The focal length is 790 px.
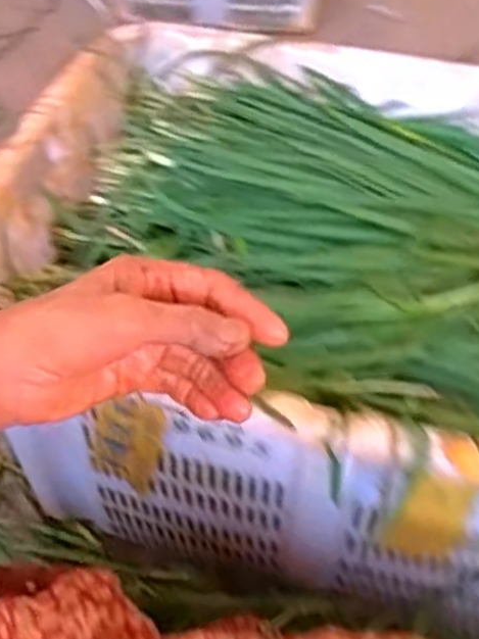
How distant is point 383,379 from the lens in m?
0.615

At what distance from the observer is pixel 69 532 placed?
865 millimetres

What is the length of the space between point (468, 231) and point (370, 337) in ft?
0.551

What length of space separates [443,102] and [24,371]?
658 millimetres

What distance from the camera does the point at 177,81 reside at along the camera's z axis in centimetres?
88.9

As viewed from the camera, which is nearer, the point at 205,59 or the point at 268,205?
the point at 268,205

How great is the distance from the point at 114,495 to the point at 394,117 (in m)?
0.500

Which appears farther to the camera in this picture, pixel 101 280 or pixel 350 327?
pixel 350 327

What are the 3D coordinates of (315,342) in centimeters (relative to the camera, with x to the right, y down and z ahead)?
(6.1, 1.8, 63.3)

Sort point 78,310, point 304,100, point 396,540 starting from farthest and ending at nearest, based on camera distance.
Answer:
point 304,100 → point 396,540 → point 78,310

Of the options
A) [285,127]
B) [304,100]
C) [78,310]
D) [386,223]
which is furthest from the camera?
[304,100]

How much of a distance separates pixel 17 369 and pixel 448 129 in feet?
2.167

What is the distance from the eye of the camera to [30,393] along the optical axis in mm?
350

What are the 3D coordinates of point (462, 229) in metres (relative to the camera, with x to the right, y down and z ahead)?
(0.205, -0.084, 0.722)

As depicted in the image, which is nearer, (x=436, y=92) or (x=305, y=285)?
(x=305, y=285)

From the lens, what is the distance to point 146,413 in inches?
23.68

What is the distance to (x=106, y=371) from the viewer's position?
398mm

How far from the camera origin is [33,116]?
2.464ft

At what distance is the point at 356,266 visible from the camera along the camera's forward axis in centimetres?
70.5

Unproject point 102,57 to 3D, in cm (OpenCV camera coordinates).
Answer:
(-15.1, -28.8, 85.5)

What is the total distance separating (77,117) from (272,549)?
467 mm

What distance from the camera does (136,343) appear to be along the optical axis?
34.9cm

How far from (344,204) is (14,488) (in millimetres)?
492
